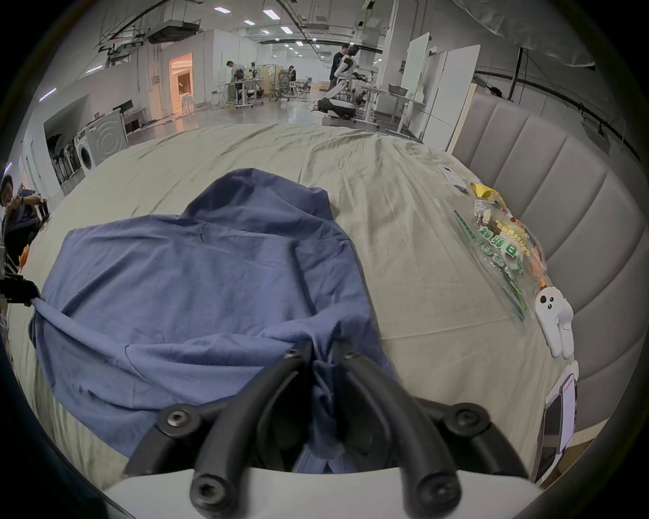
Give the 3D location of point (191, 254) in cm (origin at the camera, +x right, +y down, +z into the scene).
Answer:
(-15.7, -0.6, 19.2)

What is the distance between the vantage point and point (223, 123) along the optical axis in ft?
8.507

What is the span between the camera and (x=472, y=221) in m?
0.291

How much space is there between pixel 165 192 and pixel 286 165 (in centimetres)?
25.1

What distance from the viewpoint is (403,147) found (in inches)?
22.58

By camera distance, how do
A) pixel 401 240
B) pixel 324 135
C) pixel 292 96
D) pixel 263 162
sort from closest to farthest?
pixel 401 240
pixel 263 162
pixel 324 135
pixel 292 96

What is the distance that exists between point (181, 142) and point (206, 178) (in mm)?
412

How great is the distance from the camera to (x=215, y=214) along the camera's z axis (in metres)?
0.220

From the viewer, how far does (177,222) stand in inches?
8.17

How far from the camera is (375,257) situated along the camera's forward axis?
8.92 inches

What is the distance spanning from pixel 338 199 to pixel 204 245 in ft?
0.669

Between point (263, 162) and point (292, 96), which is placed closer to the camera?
point (263, 162)

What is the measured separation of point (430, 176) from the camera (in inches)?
16.72

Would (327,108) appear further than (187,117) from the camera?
No

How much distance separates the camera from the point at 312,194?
0.249 meters

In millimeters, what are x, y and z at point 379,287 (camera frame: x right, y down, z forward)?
(59, 30, 201)

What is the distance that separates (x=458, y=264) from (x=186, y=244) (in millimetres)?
372

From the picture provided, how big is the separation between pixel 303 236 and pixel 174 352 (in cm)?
18.4

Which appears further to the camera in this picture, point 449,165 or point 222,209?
point 449,165

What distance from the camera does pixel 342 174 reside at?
0.352 metres

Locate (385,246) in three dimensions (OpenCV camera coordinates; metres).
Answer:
(0.079, -0.017, 0.241)

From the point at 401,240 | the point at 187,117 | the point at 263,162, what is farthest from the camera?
the point at 187,117

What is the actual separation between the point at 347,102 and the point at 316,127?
3.302 m
